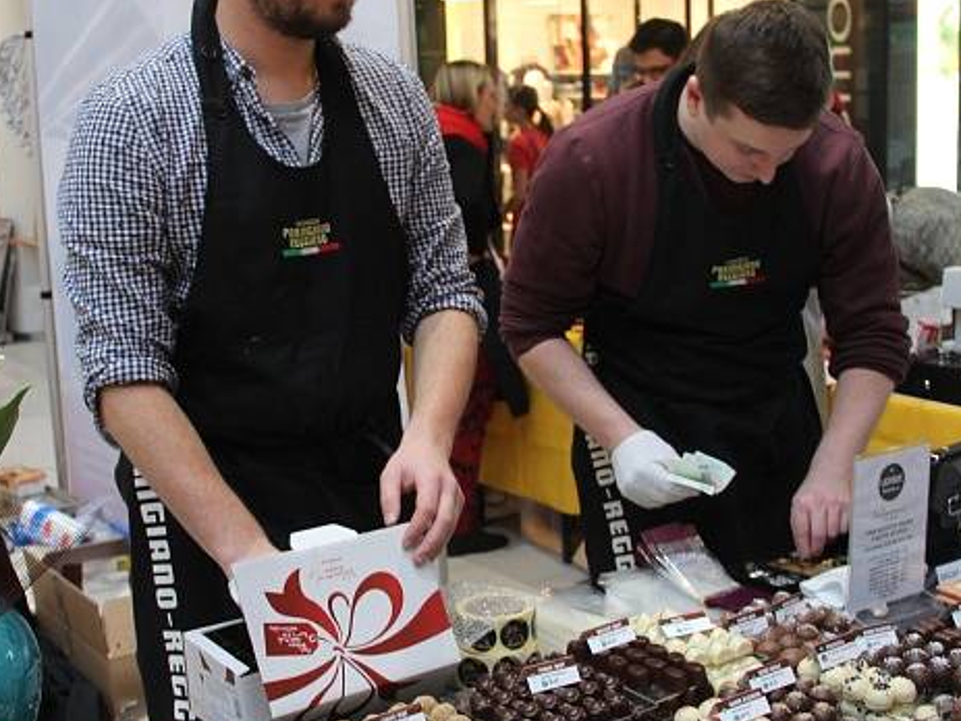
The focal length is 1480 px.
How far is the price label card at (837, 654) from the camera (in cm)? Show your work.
Opposite edges: (817, 661), (863, 646)
Actual size ≈ 6.5 cm
Size in the image = √((863 − 817)² + (661 − 646)²) = 48 px
Depth = focal length × actual size ÷ size in the image = 1480 × 6.5 ÷ 48 = 200.4 cm
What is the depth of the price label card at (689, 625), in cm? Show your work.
Opposite edges: (659, 632), (714, 621)
Actual size ≈ 7.8 cm
Size in the image = √((714 − 659)² + (632 − 621)²) = 56 px
Depth = focal length × actual size ÷ size in the image = 1480 × 7.8 ÷ 56 = 206.1 cm
